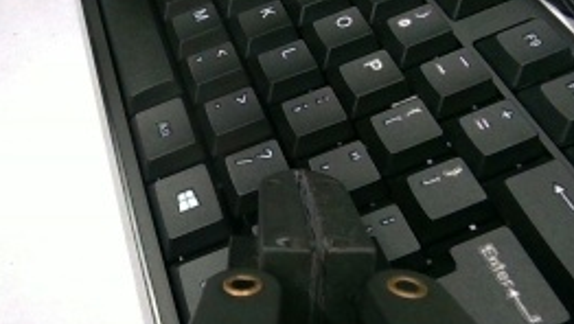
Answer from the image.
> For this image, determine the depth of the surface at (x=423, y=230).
about 11 cm
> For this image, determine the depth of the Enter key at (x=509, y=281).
about 10 cm
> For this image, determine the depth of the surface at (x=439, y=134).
about 12 cm
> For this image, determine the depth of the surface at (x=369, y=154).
about 12 cm
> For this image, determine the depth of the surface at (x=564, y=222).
about 11 cm
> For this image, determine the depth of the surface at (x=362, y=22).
about 14 cm
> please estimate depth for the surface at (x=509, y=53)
about 13 cm
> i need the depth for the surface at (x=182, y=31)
about 15 cm
